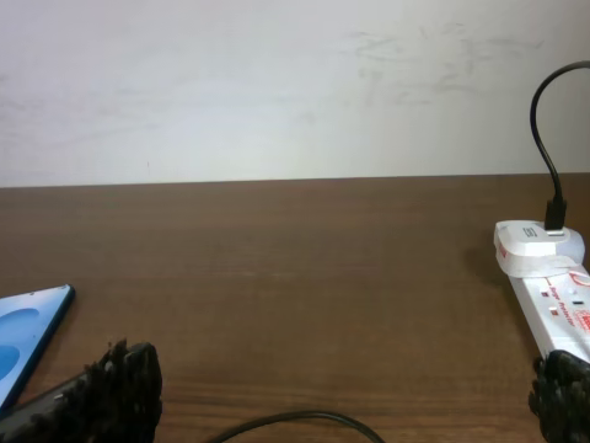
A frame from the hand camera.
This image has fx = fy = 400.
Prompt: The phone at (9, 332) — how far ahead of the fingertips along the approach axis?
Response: Around 19.9cm to go.

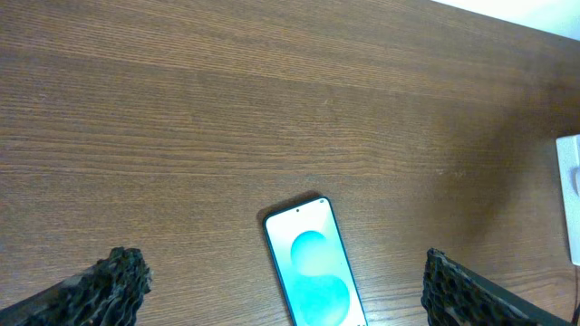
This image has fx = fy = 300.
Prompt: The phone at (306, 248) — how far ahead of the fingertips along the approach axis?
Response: Around 15.8cm to go.

